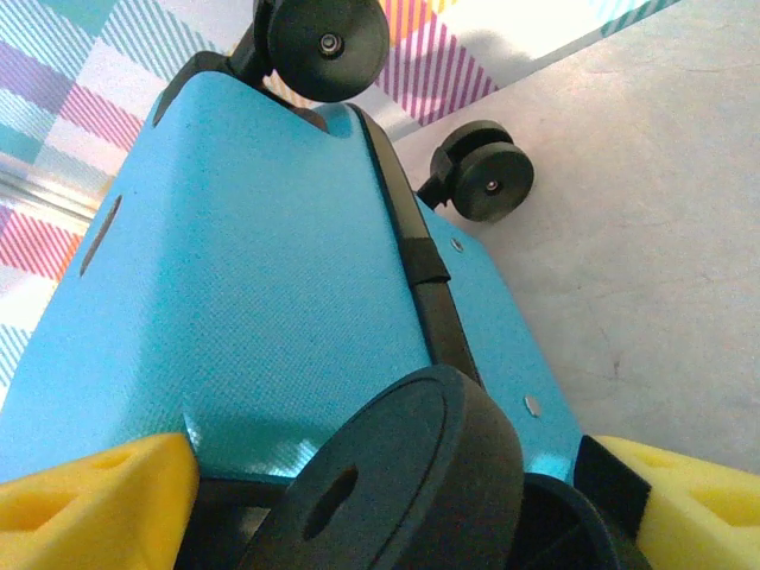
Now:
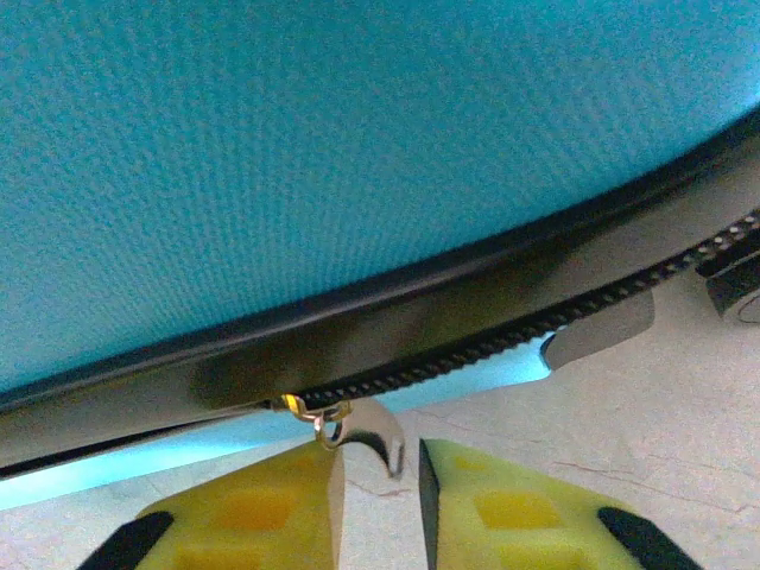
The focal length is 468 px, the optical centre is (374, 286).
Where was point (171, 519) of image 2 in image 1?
on the gripper
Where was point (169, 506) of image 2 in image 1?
on the gripper
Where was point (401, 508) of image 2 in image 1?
out of view
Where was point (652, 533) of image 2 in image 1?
on the gripper
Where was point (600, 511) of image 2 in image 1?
on the gripper
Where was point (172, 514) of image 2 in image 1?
on the gripper
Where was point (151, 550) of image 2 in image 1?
on the gripper
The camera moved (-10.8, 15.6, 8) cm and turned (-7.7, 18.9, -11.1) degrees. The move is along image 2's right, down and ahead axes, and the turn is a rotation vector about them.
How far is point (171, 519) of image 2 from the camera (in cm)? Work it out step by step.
In image 1: it moves with the camera, so can't triangulate
Estimated depth ~ 6.2 cm
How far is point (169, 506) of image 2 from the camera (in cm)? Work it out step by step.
In image 1: it moves with the camera, so can't triangulate
Estimated depth ~ 6.6 cm
